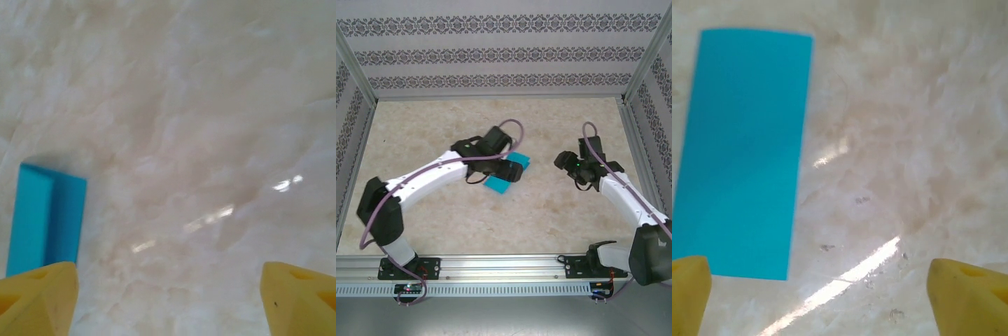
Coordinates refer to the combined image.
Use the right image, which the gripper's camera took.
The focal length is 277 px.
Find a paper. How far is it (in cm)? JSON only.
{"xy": [737, 154], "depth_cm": 23.2}
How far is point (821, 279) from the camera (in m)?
0.24
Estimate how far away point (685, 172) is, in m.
0.22
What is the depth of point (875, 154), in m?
0.26
